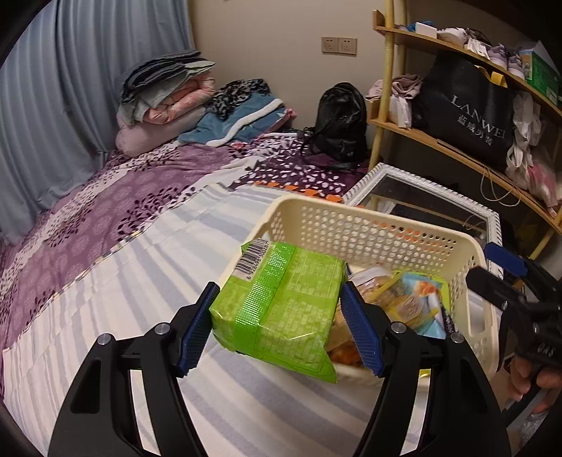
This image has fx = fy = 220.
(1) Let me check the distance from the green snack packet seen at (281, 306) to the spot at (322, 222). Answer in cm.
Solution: 20.8 cm
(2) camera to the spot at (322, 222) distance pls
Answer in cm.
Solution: 28.7 cm
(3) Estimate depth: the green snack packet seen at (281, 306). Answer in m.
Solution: 0.093 m
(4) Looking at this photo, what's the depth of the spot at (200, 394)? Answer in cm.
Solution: 19.1 cm
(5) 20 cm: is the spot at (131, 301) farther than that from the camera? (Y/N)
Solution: Y
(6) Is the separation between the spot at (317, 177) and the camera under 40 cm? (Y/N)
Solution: N
